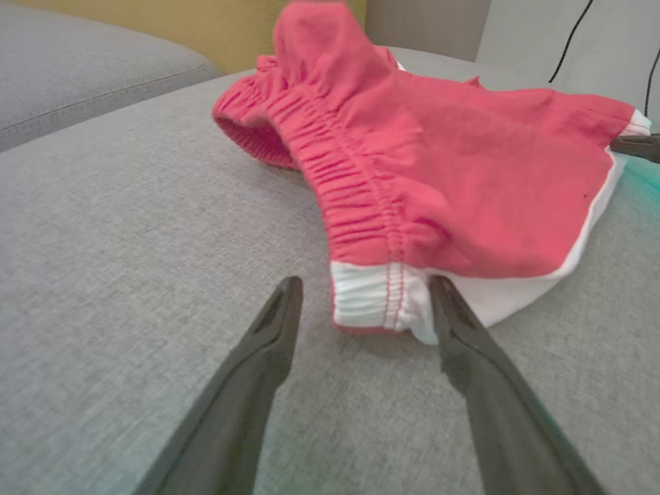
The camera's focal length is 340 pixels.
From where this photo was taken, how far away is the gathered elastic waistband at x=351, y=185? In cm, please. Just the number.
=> 10.4
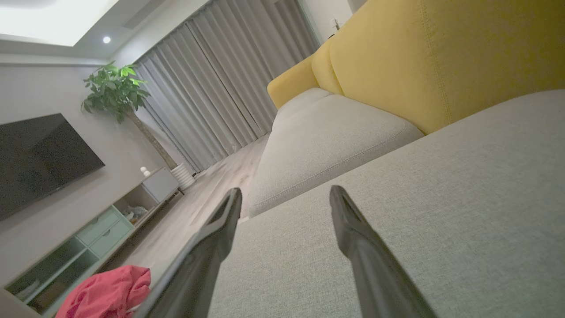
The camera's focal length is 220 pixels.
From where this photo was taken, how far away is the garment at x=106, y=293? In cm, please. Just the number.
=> 36.7
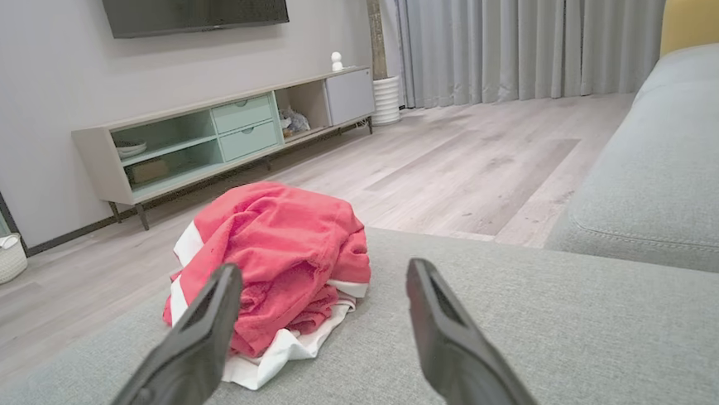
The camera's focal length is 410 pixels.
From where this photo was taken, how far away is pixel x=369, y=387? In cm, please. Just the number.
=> 26.3
